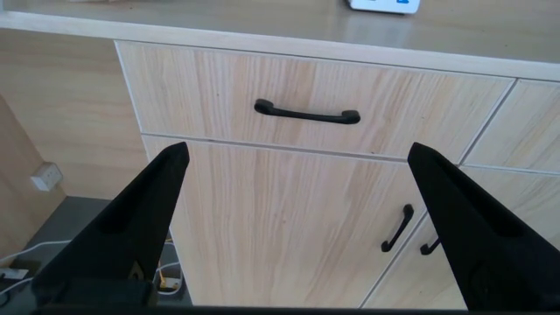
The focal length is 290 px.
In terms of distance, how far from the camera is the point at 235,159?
424mm

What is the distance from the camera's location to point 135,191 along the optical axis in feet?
0.30

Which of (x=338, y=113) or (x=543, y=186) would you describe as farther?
(x=543, y=186)

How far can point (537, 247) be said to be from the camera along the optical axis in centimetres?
7.5

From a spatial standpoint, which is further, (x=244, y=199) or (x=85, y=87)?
(x=85, y=87)

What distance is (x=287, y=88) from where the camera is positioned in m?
0.34

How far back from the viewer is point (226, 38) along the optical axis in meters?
0.31

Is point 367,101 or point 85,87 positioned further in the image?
point 85,87

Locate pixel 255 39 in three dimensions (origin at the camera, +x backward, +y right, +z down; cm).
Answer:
(-30.8, -2.5, -13.0)

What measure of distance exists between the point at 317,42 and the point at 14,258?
137.2 cm

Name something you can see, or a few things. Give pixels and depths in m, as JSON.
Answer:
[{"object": "black drawer handle", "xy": [306, 114], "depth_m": 0.347}]

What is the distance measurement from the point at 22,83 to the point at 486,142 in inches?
49.08

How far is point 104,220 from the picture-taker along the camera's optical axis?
8.2cm

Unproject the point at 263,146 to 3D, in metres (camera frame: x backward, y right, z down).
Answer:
(-0.404, -0.022, -0.022)

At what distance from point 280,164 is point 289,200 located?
0.08 metres

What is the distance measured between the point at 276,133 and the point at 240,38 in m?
0.13

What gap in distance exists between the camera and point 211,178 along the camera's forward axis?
0.45m

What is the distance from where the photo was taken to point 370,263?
23.31 inches
